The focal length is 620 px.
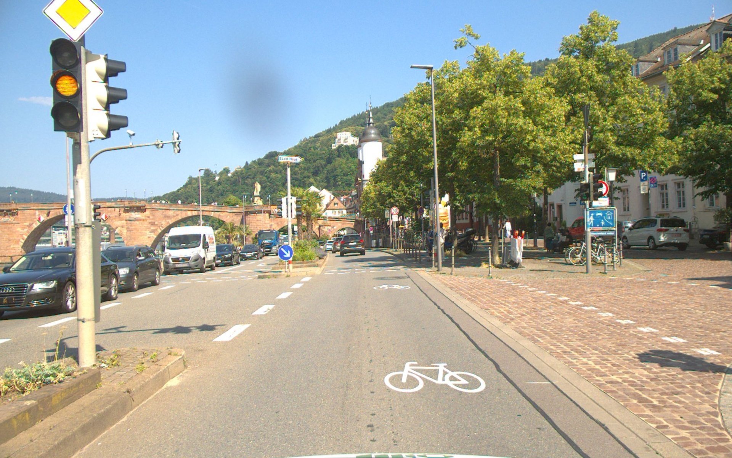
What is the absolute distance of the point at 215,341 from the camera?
347 inches

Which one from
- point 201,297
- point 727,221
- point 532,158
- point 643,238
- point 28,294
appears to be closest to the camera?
point 28,294

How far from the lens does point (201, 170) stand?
49398 mm

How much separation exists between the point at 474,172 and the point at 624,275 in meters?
8.01

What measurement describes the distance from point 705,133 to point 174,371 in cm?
2701

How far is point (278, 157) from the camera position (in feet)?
85.2

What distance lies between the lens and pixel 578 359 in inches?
275

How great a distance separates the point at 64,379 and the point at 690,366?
6022 mm

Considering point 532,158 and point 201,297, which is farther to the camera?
point 532,158

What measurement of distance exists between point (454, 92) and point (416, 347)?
56.8 feet

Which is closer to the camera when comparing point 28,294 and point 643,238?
point 28,294

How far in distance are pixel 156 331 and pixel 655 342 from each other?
25.1 ft

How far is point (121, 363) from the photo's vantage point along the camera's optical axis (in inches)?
246

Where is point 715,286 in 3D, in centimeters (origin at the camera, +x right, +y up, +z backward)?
(762, -129, -1365)

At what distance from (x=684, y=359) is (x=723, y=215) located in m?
25.8

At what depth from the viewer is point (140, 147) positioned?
26.0 metres

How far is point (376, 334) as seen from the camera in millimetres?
9176

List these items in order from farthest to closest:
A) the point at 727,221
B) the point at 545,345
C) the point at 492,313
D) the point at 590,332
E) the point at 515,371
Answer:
the point at 727,221 > the point at 492,313 > the point at 590,332 > the point at 545,345 > the point at 515,371

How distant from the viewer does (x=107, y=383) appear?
18.1 feet

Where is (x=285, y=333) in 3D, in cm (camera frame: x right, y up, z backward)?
(-131, -156, -934)

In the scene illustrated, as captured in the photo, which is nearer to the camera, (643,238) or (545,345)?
(545,345)

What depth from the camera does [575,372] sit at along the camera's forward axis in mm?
6382

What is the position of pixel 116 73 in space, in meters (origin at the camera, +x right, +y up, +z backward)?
(-2.63, 1.48, -6.34)
